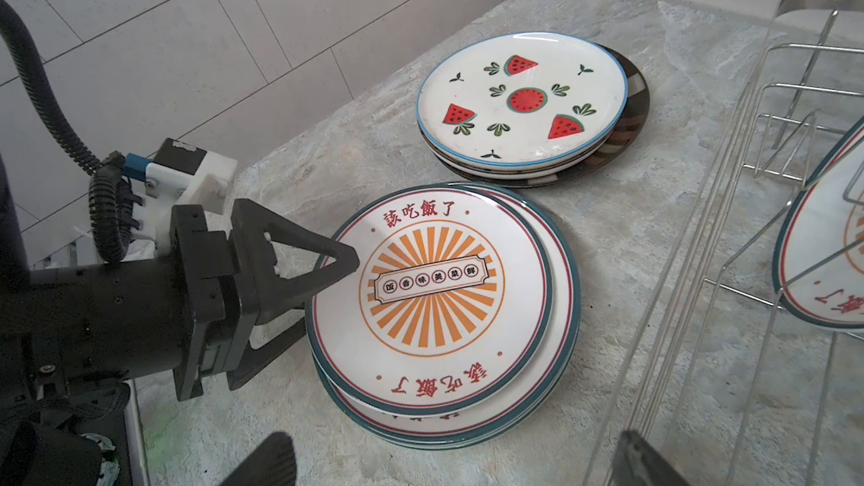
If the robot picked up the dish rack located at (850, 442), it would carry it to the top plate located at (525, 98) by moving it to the left in the frame.
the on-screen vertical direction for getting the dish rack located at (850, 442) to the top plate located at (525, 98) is up
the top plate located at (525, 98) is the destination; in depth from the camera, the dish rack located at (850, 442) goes farther
